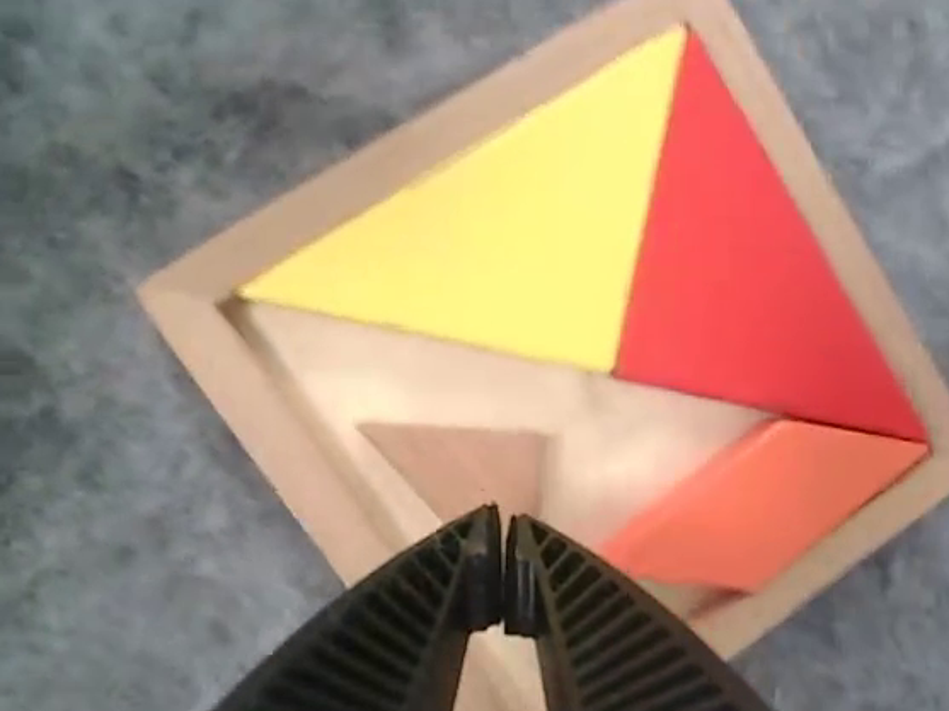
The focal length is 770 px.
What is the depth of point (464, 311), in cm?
14.3
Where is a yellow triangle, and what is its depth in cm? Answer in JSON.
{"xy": [513, 224], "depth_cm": 14.4}
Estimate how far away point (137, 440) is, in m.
0.142
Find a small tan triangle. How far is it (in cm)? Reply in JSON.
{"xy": [457, 466], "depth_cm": 14.9}
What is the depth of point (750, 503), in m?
0.153
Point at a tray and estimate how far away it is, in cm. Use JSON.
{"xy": [189, 295], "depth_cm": 13.8}
